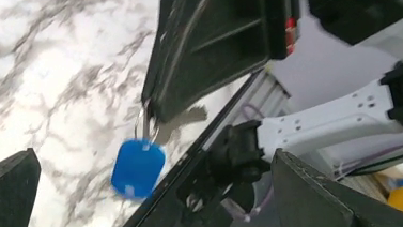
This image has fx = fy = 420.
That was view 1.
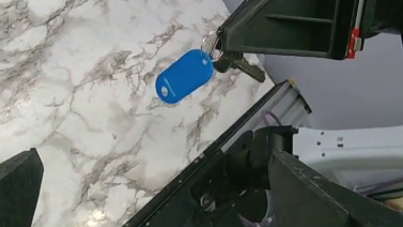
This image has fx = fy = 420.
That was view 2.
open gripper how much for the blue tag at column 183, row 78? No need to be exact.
approx. 1 inch
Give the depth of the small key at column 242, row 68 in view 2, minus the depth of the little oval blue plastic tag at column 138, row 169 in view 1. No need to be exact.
3 inches
